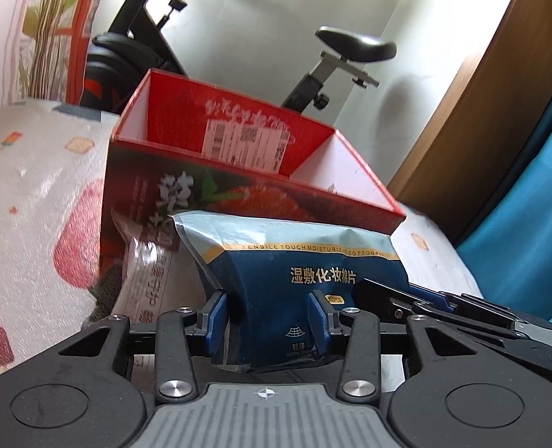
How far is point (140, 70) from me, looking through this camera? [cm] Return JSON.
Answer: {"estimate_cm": 74.5}
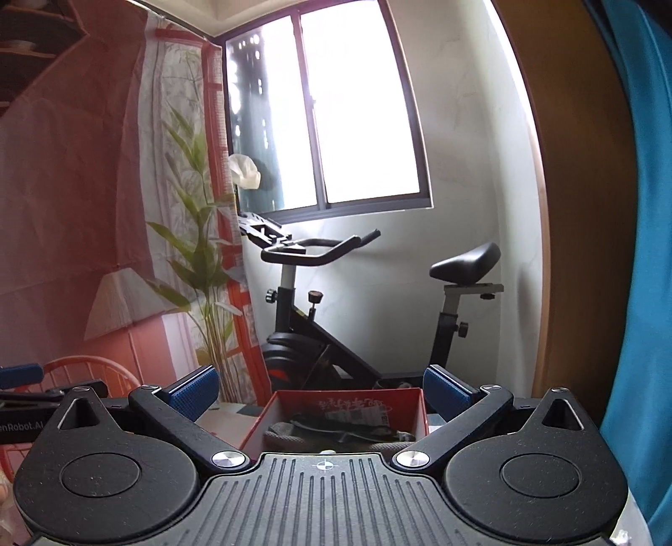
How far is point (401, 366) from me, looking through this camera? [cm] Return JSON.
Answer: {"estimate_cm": 134.0}
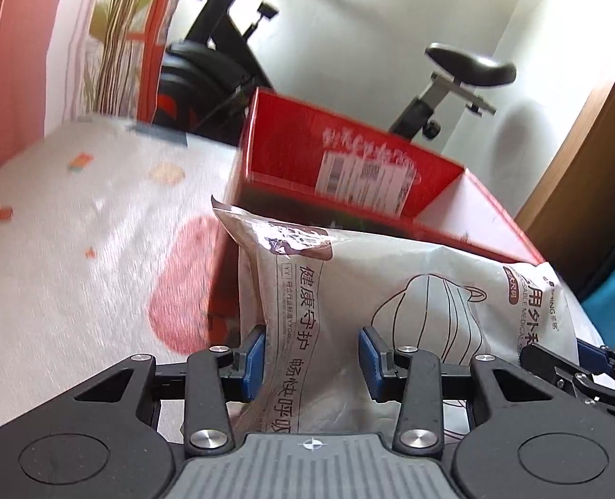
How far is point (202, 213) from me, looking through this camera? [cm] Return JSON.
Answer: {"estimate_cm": 37.5}
